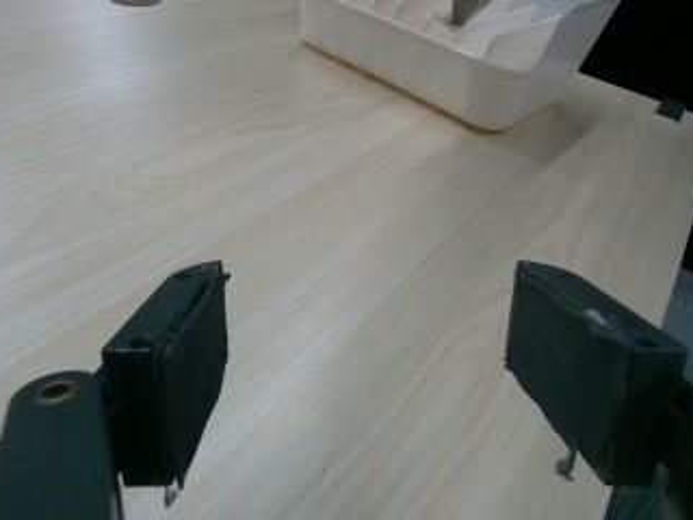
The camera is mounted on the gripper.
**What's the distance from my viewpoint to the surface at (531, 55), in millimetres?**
313 millimetres

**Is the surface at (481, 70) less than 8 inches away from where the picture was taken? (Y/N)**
N

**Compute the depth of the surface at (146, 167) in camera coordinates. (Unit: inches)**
10.4 inches

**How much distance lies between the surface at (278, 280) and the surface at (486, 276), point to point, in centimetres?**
10.6 centimetres

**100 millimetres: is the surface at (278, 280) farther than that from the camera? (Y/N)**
Y

